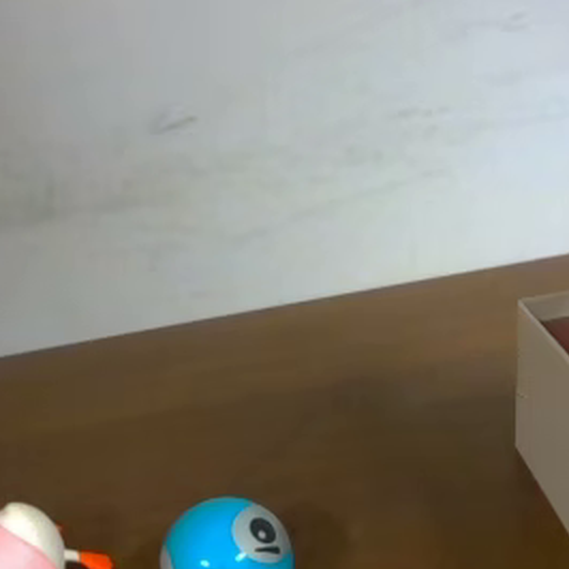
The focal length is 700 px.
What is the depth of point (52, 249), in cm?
59.7
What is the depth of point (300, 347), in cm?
55.2
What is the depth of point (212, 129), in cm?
55.7
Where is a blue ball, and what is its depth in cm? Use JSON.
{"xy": [227, 565], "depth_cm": 28.6}
